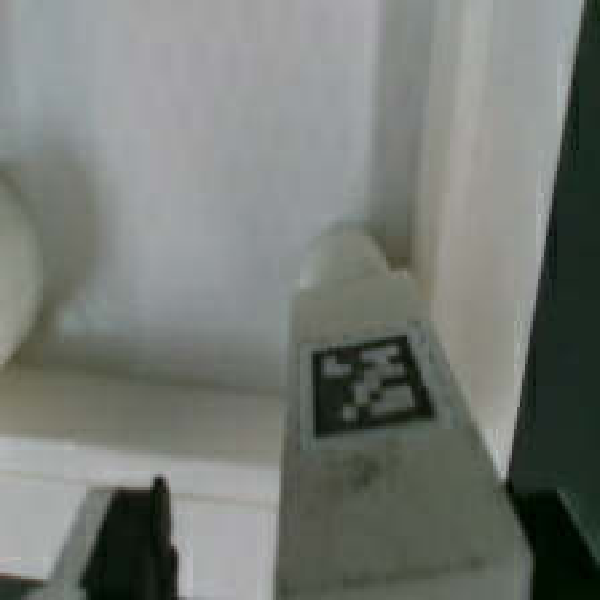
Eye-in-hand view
**From where the camera is, is the surface at (534, 154) the more distant one compared to the surface at (212, 384)?**
no

**Tell me how far into the scene the surface at (132, 245) sits, measured from the camera.**
13.7 cm

**Please report the distance between the lens and the surface at (312, 478).**
6.6 cm

**Tell me how far into the scene the surface at (108, 384) sits, measured from the camera.**
14.1 cm

